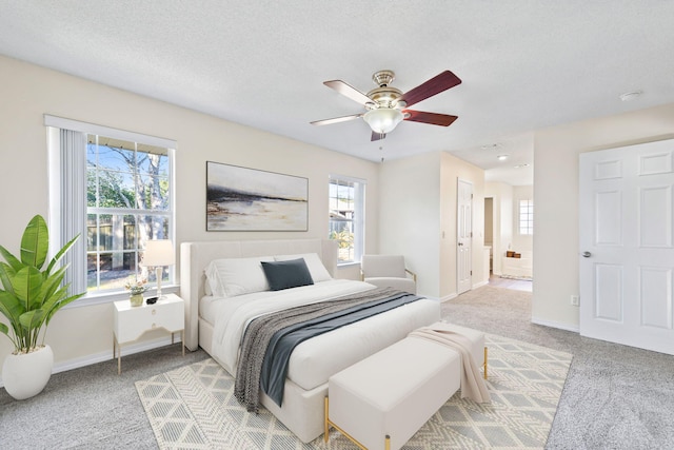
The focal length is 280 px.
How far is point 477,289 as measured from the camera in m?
6.04

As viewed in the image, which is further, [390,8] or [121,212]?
[121,212]

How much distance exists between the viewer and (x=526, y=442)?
1.73 metres

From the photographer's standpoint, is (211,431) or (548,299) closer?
(211,431)

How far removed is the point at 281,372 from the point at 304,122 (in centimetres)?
290

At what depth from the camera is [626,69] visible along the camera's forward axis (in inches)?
92.8

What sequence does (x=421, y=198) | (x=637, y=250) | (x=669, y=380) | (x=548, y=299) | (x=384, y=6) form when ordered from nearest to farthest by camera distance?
1. (x=384, y=6)
2. (x=669, y=380)
3. (x=637, y=250)
4. (x=548, y=299)
5. (x=421, y=198)

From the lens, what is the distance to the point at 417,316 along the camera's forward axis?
2600mm

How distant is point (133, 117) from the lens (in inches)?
114

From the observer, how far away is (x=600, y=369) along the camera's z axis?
8.59 ft

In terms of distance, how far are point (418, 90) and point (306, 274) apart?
2.35 meters

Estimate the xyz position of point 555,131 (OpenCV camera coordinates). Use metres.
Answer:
(2.92, -1.25, 3.76)

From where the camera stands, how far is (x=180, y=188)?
3.23 metres

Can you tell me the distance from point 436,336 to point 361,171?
12.7 ft

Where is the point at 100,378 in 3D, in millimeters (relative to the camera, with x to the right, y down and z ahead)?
(-2032, 1322, 2414)

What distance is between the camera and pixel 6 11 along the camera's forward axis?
5.82ft

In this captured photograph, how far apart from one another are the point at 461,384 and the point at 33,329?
337 cm

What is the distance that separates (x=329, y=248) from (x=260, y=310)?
83.6 inches

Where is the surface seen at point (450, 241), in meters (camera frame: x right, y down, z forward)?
(2.11, 0.31, 5.22)

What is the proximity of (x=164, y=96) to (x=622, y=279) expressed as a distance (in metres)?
5.46

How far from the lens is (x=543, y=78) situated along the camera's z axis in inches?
99.0

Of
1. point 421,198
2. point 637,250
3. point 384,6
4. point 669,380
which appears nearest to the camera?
point 384,6

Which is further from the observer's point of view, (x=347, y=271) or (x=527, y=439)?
(x=347, y=271)
